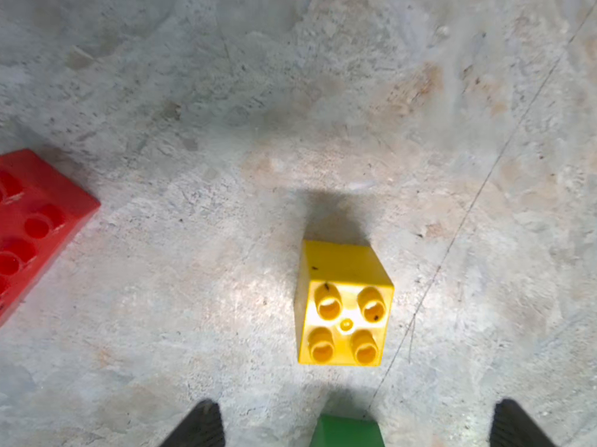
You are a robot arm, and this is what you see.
Question: How far are the tips of the gripper jaws from the yellow brick at pixel x=345, y=289, in millimetres? Just the number.
Answer: 52

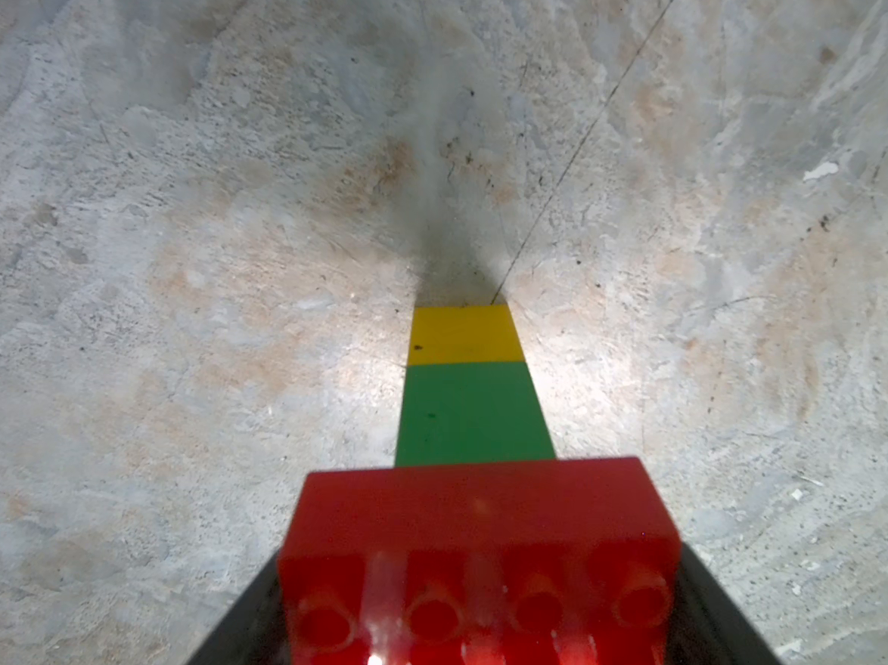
Question: How far are the tips of the gripper jaws from the red lego brick at pixel x=468, y=578, in millimetres? Just the number.
Answer: 16

